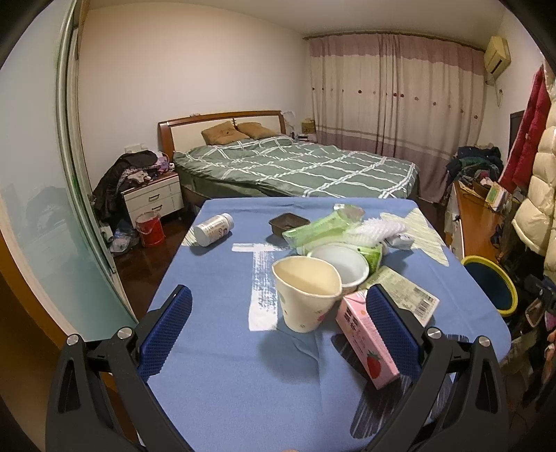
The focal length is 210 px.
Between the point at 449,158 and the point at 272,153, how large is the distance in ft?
7.836

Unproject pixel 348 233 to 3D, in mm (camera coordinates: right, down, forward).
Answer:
(115, 6, 323)

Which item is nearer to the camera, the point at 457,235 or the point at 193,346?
the point at 193,346

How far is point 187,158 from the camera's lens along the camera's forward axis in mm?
1939

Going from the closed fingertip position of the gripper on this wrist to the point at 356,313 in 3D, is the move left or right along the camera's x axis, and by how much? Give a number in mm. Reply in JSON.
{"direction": "right", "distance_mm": 94}

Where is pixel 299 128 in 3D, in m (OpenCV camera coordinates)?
(0.407, -1.761, 3.434)

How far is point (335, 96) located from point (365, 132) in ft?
2.503

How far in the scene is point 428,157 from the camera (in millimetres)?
2260

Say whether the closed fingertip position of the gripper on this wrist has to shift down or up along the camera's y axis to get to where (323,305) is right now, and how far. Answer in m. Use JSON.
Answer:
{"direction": "down", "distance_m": 0.046}

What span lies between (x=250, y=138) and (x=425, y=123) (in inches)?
94.15

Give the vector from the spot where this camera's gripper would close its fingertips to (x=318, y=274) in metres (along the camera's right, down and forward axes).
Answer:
(0.052, 0.021, 0.125)

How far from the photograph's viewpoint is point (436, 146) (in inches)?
84.21

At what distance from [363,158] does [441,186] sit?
1.437m

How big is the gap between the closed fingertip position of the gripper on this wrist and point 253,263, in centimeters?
25.4

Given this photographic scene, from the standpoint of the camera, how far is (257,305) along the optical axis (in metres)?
0.298

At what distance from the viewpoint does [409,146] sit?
2429 millimetres

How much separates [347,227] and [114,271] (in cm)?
174.0

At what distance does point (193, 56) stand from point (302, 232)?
263.7 centimetres

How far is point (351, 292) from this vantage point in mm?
277

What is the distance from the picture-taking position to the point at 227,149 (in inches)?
79.63

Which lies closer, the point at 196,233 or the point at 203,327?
the point at 203,327

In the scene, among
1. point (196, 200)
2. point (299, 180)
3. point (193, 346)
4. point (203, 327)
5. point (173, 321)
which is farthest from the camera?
point (196, 200)

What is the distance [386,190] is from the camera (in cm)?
114.3

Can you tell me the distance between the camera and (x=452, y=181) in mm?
1696

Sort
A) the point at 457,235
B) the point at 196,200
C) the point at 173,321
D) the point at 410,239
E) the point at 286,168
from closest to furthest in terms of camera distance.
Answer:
the point at 173,321, the point at 410,239, the point at 457,235, the point at 286,168, the point at 196,200

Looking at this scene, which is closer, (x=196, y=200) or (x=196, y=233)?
(x=196, y=233)

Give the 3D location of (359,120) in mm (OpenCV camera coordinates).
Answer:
(1286, -1673, 2782)
